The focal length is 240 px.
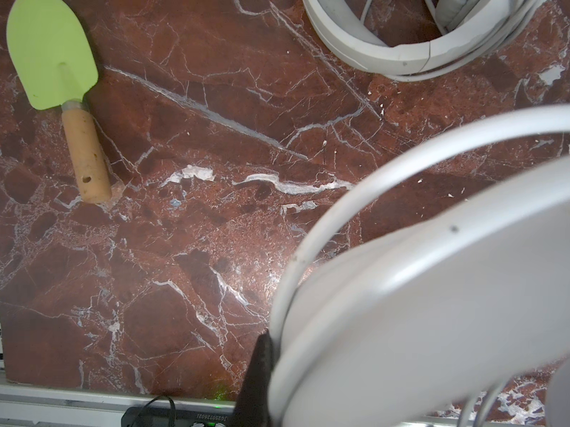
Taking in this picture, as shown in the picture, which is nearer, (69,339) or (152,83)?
(152,83)

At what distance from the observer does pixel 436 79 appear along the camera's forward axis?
22.4 cm

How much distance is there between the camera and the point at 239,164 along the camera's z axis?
0.23 meters

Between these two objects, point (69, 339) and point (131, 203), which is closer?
point (131, 203)

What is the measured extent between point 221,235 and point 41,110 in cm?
20.2

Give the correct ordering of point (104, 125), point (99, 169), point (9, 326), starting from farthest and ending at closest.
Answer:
point (9, 326) → point (104, 125) → point (99, 169)

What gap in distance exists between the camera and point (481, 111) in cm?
22.8

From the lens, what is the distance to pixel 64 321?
0.26 m

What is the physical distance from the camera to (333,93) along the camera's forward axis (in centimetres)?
22.6

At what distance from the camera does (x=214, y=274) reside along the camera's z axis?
0.25 m

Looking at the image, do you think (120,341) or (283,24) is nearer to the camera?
(283,24)

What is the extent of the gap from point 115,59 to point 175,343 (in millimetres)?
277

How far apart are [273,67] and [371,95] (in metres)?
0.10

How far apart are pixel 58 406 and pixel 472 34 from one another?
515 millimetres

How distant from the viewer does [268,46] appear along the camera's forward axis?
0.724 feet

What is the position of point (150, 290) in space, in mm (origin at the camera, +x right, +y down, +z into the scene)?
(-145, 77, 253)

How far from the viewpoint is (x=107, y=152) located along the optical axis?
0.23 metres

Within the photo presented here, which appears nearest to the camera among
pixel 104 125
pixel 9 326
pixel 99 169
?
pixel 99 169

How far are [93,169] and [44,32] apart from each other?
0.13 meters

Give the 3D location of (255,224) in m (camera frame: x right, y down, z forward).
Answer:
(-0.031, 0.011, 0.243)

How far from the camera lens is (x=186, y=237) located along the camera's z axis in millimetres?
245

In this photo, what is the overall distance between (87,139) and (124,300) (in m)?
0.16

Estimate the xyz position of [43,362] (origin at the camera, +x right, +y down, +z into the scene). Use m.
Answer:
(-0.275, 0.158, 0.266)
